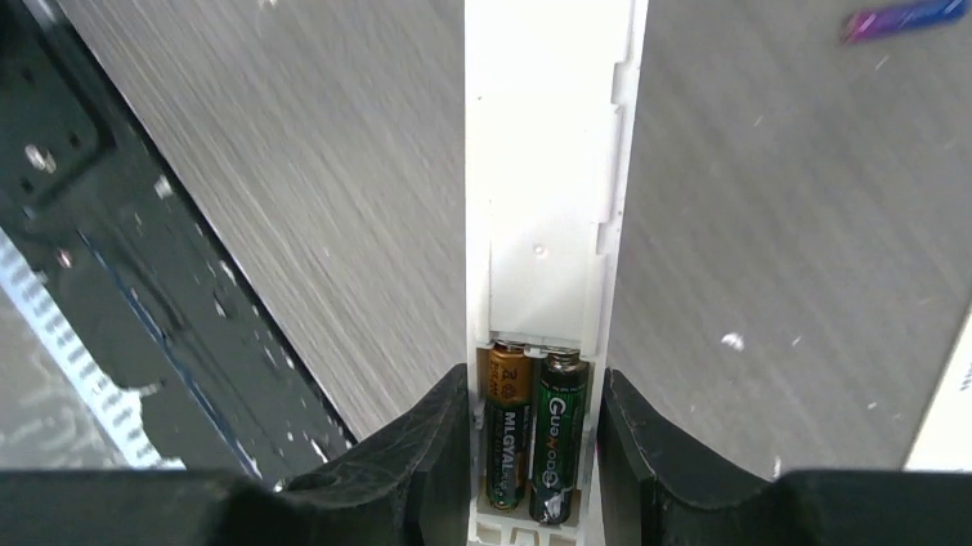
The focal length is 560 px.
To pick up the dark battery near 563,374, how wide is it across? A rough figure will do.
Answer: 0.01 metres
